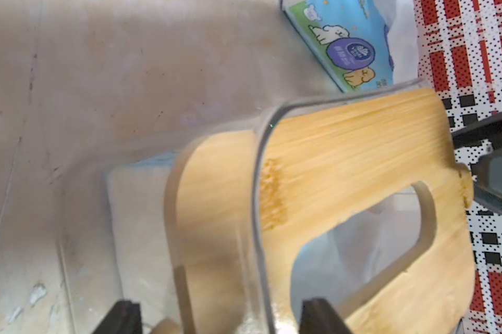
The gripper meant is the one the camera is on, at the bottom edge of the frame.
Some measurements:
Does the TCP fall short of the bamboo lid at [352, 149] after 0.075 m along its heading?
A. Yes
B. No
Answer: B.
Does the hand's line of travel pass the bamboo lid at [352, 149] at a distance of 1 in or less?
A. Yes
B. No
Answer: B.
